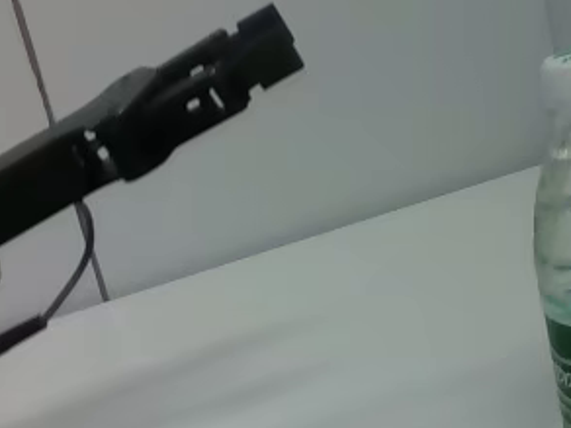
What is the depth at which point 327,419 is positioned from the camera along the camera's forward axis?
0.595m

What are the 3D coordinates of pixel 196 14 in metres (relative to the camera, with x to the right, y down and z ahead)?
(-0.062, -0.141, 0.849)

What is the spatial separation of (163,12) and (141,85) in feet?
1.132

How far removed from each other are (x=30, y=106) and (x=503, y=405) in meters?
0.417

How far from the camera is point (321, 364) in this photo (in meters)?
0.664

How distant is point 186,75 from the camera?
503 mm

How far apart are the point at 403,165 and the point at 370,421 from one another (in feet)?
1.242

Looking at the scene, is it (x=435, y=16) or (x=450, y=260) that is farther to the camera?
(x=435, y=16)

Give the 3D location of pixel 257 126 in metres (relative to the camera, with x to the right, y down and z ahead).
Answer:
(-0.021, -0.065, 0.883)

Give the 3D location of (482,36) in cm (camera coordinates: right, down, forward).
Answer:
(15.5, -14.1, 92.6)

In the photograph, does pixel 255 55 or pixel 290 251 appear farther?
pixel 290 251

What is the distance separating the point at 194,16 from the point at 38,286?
0.717 feet

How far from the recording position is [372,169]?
0.921m

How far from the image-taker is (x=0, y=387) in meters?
0.745

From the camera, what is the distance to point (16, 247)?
0.849 metres

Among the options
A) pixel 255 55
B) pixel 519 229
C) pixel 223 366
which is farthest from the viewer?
pixel 519 229

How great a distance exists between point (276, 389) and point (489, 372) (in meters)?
0.118

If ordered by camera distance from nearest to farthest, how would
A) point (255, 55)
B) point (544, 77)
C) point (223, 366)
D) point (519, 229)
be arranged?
point (544, 77) → point (255, 55) → point (223, 366) → point (519, 229)

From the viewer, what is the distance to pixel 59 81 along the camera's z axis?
0.831 m

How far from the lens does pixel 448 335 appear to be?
66.2cm

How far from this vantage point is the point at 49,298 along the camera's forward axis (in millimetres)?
862

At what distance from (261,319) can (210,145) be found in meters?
0.171

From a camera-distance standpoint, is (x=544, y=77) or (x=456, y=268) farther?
(x=456, y=268)
